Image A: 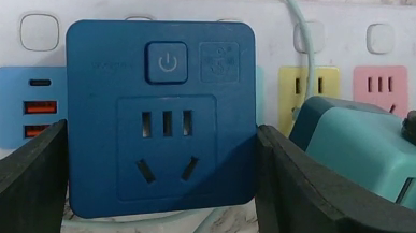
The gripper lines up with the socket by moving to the right.
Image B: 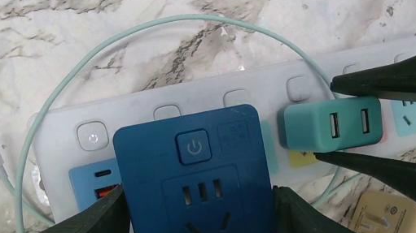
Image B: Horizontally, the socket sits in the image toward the right.
